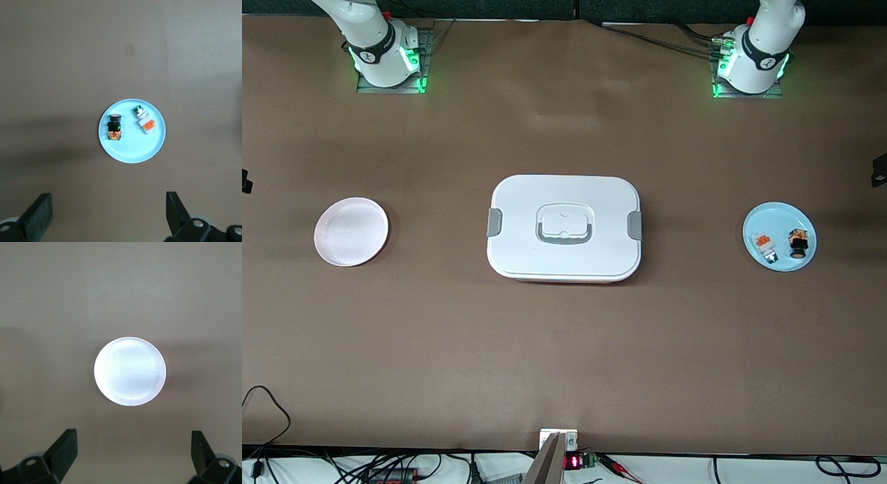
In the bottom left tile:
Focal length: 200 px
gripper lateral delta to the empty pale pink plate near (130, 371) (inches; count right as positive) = -1.4
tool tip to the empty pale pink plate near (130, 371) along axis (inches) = 13.9
